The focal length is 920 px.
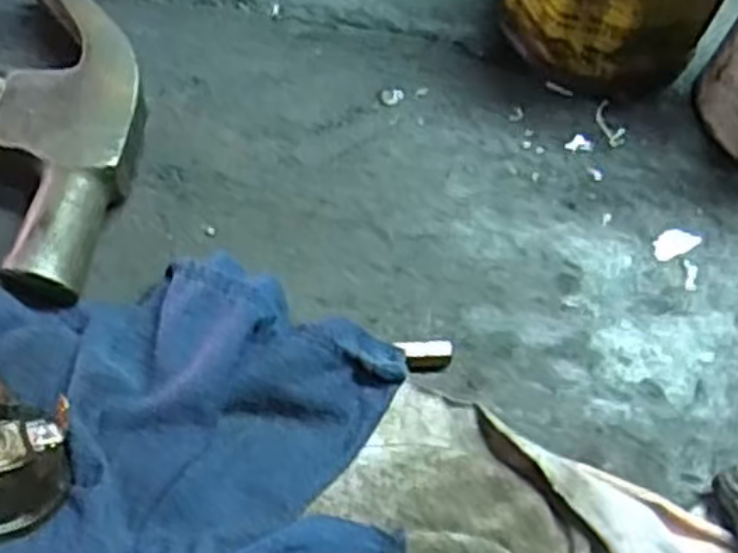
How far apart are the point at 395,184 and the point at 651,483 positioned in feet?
0.421

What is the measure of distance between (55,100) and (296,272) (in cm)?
10.3

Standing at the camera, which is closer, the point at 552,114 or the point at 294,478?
the point at 294,478

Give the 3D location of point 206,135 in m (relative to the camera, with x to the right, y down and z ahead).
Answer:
(-0.061, -0.052, 0.338)

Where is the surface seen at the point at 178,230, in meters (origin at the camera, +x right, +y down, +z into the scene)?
(-0.069, -0.016, 0.324)

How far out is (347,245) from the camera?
1.054 feet

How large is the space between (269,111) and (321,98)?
2.0 centimetres

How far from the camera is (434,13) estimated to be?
1.222 feet

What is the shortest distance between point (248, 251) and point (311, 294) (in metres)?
0.028

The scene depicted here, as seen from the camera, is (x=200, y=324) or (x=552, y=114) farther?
(x=552, y=114)

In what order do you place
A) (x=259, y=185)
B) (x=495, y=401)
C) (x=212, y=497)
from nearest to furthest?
(x=212, y=497) < (x=495, y=401) < (x=259, y=185)

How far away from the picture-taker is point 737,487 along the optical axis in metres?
0.278

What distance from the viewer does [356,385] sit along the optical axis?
0.278m

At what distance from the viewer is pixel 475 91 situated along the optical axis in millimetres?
352

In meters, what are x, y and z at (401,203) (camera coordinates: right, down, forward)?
(0.010, -0.026, 0.328)

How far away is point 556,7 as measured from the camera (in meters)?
0.329

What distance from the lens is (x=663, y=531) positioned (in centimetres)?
27.5

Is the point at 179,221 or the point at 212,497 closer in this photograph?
the point at 212,497

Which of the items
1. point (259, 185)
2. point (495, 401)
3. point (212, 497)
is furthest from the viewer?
point (259, 185)

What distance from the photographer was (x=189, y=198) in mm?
329

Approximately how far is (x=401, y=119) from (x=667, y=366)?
12.5 centimetres

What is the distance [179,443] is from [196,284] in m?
0.049

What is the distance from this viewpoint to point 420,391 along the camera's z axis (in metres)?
0.294
